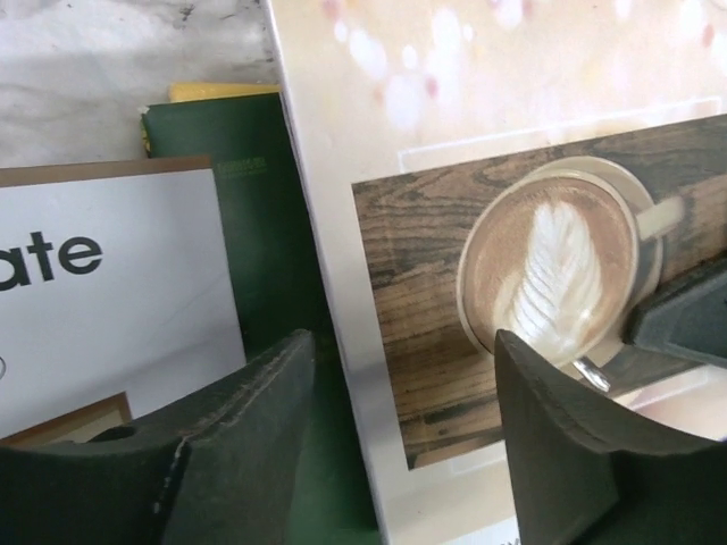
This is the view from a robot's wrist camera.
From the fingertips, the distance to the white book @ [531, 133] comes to 73 mm.
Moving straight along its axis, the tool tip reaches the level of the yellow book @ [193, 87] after 94 mm.
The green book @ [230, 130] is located 95 mm from the end effector's fingertips.
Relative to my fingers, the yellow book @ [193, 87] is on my left.
